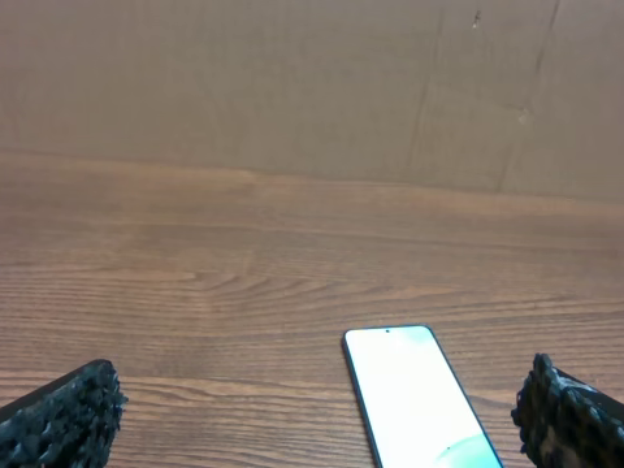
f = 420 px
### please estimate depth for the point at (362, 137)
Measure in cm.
59.9 cm

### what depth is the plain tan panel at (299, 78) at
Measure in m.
0.561 m

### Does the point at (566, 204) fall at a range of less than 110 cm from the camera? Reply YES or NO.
YES

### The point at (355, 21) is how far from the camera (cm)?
52.8 cm

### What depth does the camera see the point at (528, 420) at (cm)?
9.6 cm

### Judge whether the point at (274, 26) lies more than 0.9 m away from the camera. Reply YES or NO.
NO

